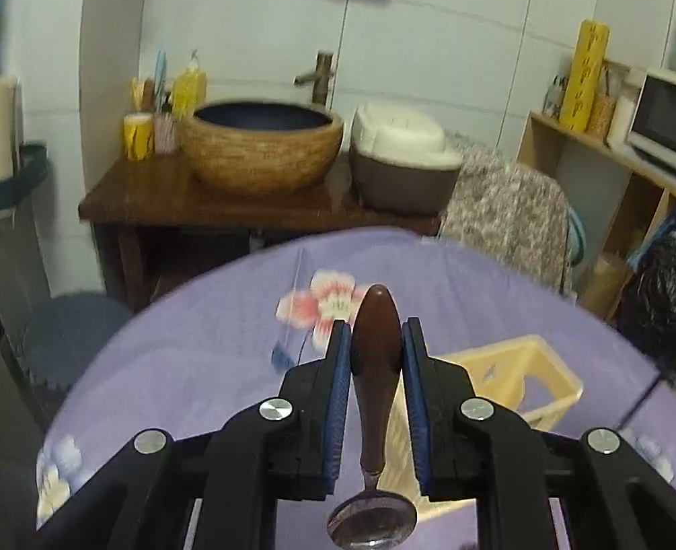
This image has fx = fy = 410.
Determine whether the point at 181,131 is positioned farther from the camera than the point at 59,427.
Answer:
Yes
Measure the point at 59,427 to the point at 461,275, straight line. Use a full sentence.
Answer:
The straight-line distance between the point at 59,427 and the point at 461,275 is 61.5 cm.
From the camera, how far is the point at 485,19? Use a full sentence.
Answer:
The camera sees the point at 485,19 at a depth of 105.4 cm.
Would you say the point at 249,434 or the point at 114,431 is farther from the camera? Use a full sentence.
Answer:
Between the point at 249,434 and the point at 114,431, the more distant from the lens is the point at 114,431.
Please compare the point at 618,149 and the point at 461,275 and say which is nearer to the camera. Use a full sentence.
Answer:
Measured from the camera, the closer of the point at 618,149 and the point at 461,275 is the point at 461,275.
Length of the straight line joining the point at 181,131 and the point at 618,149? Use a full sentence.
Answer:
distance from the point at 181,131 to the point at 618,149 is roughly 113.6 cm
Not the pixel distance, the real one: how far is the point at 114,431 from the point at 485,19? Use a full sentence.
Answer:
The segment joining the point at 114,431 and the point at 485,19 has a length of 137.1 cm.
